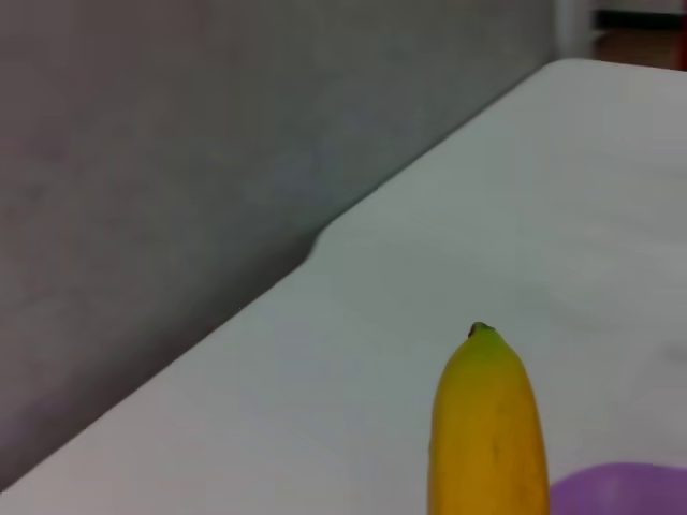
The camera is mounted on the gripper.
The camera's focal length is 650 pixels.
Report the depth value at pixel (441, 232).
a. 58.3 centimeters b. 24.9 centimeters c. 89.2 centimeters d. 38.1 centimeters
a. 58.3 centimeters
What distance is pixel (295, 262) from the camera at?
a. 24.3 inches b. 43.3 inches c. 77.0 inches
a. 24.3 inches
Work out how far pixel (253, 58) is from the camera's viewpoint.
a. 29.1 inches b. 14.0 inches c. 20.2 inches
c. 20.2 inches
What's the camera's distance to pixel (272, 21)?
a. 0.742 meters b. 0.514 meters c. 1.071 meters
b. 0.514 meters
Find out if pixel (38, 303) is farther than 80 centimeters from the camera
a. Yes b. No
b. No
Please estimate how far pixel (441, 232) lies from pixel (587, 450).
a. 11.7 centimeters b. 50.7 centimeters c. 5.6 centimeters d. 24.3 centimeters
d. 24.3 centimeters
